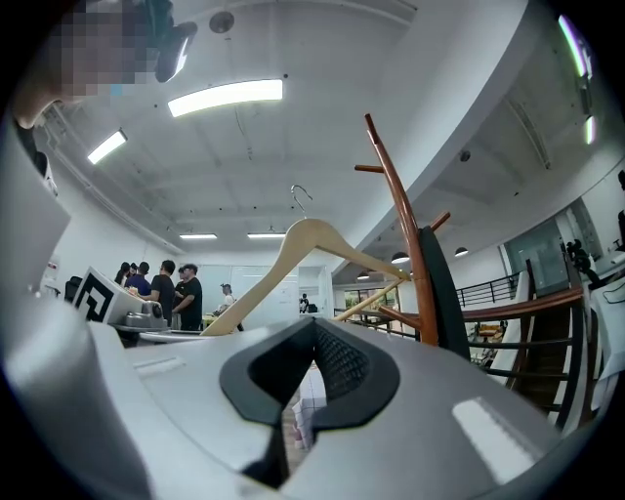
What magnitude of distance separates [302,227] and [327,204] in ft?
12.401

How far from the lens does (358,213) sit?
250.9cm

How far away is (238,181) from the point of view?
291.3 cm

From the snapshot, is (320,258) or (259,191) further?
(320,258)

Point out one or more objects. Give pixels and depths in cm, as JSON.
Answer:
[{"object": "coat rack", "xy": [420, 278], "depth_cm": 23.7}]

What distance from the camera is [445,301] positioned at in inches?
7.52

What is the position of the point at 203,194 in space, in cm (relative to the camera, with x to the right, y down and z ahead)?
(-289.5, -134.5, 311.0)

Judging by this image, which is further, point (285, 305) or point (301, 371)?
point (285, 305)

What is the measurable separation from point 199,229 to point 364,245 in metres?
5.341

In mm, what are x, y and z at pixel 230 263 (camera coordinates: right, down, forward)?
(-2730, 508, 4290)

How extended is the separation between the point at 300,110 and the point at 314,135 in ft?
1.570

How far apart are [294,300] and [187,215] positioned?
4295 mm

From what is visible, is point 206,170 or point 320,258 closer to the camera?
point 206,170

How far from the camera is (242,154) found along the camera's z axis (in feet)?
7.641

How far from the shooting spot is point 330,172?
2.851 metres

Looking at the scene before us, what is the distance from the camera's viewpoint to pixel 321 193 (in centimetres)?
343.5

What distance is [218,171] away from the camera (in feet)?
8.458

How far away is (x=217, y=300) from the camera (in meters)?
3.757
